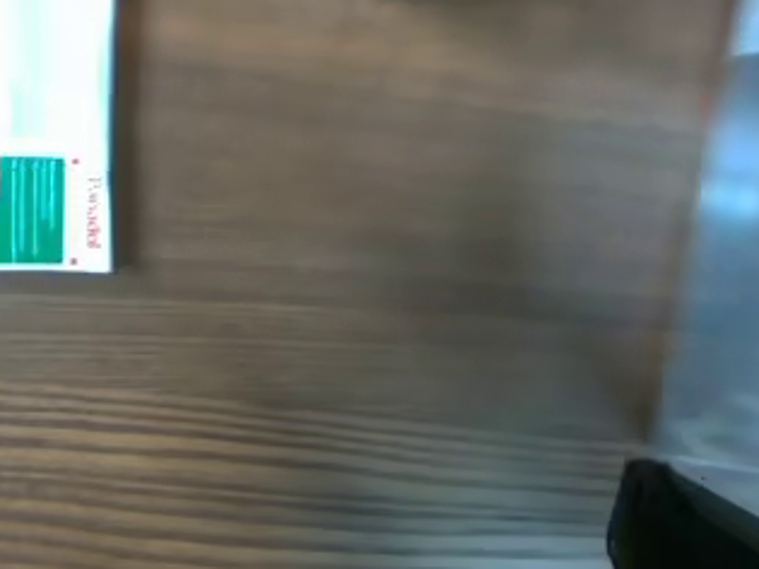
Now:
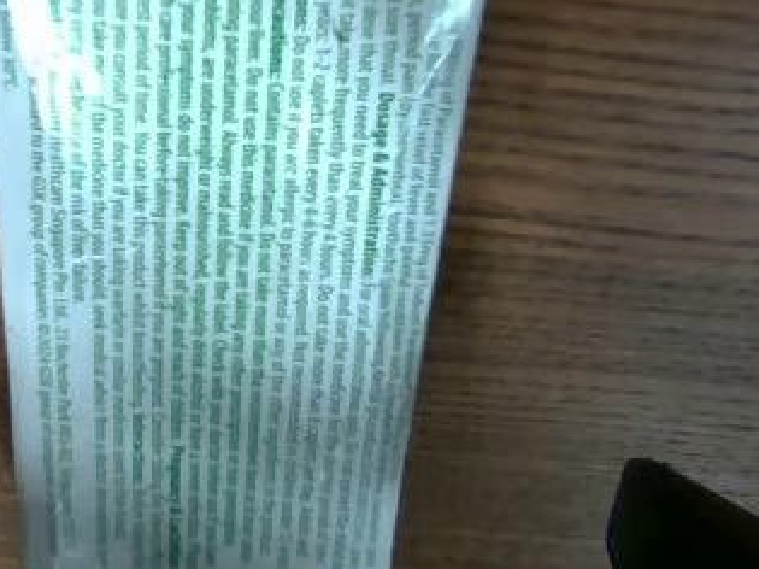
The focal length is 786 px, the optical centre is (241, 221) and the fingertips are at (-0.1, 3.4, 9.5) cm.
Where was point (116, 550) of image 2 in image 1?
out of view
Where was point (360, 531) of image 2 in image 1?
[92, 118]
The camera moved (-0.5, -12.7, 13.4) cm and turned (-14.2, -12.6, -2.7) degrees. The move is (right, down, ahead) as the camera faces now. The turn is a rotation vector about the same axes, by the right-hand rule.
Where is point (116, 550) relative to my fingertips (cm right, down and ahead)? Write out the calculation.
In image 1: out of view, so can't triangulate
Estimated depth ≈ 9.6 cm
Right of the camera = (x - centre x) × depth / focal length = (116 - 241) × 9.6 / 786 = -1.5 cm
Down from the camera = (y - centre y) × depth / focal length = (550 - 221) × 9.6 / 786 = 4.0 cm
Offset = (right, down, depth) - fingertips = (-1.5, 4.0, 9.6) - (-0.1, 3.4, 9.5) = (-1.4, 0.6, 0.1) cm
If I closed now, would that point be between the fingertips? yes
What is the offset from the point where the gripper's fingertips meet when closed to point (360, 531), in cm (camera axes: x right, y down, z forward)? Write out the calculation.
In image 1: (92, 118)
Lens distortion: small
With the camera's turn undone = (92, 118) rotated by (14.2, 12.6, 2.7) degrees = (273, -92)
Disparity in y = -92 - 531 = -623 px
Pixels from centre = -92 - 221 = -313 px
Depth = (focal length × move down - pixels from centre × move ahead) / disparity = (786 × (-12.7) - (-313) × 13.4) / (-623) = (-9982.2 - (-4194.2)) / (-623) = -5788 / (-623) = 9.3 cm
Right of the camera = (x - centre x) × depth / focal length = (360 - 241) × 9.3 / 786 = 1.4 cm
Down from the camera = (y - centre y) × depth / focal length = (531 - 221) × 9.3 / 786 = 3.7 cm
Offset = (right, down, depth) - fingertips = (1.4, 3.7, 9.3) - (-0.1, 3.4, 9.5) = (1.5, 0.3, -0.2) cm
If I closed now, would that point be between the fingertips? yes
